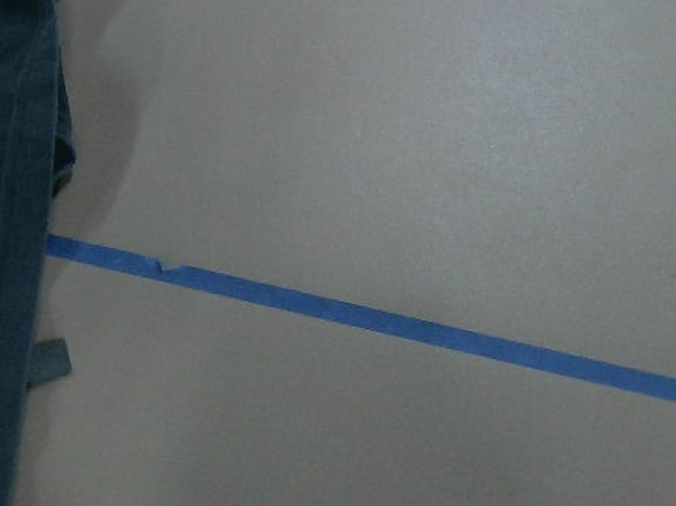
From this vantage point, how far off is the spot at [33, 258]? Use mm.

299 millimeters.

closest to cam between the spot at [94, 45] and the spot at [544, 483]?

The spot at [544, 483].

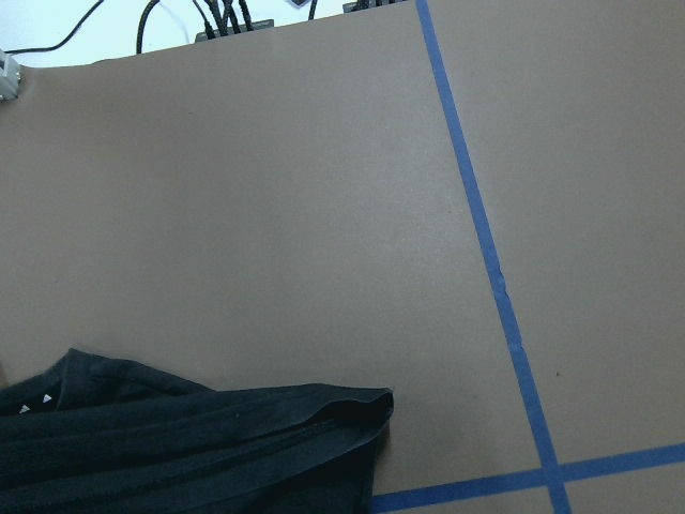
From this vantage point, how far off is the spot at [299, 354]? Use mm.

341 millimeters.

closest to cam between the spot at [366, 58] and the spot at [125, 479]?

The spot at [125, 479].

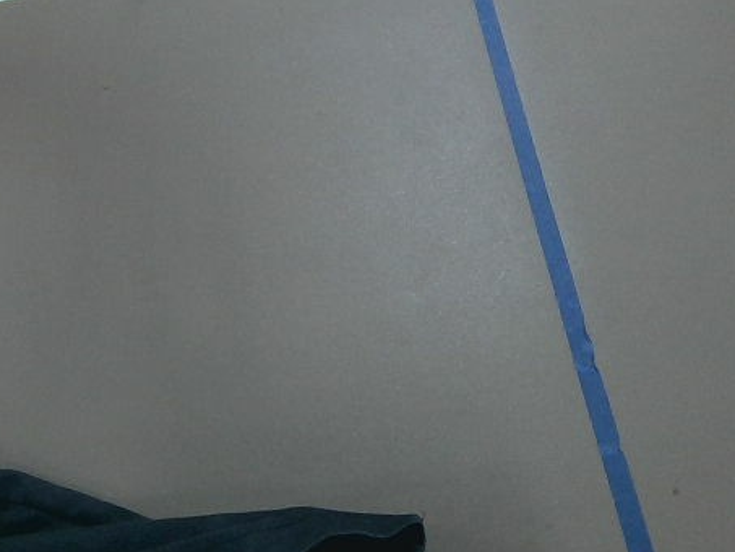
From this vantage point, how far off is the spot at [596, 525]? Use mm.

311 millimeters.

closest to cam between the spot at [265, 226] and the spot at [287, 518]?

The spot at [287, 518].

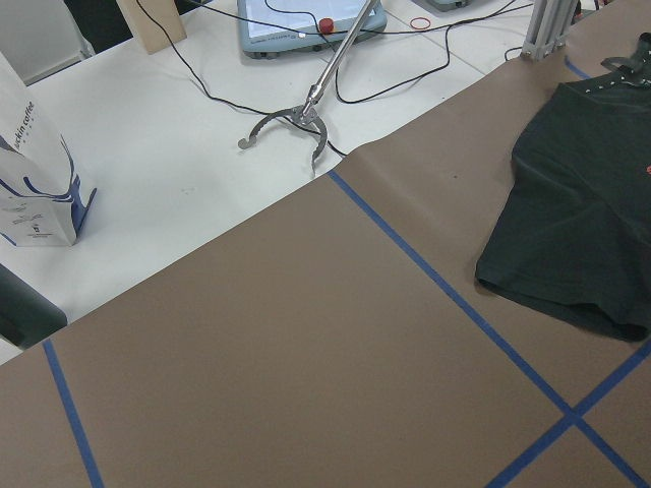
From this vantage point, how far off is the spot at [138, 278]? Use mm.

704 millimeters.

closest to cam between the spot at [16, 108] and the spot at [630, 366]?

The spot at [630, 366].

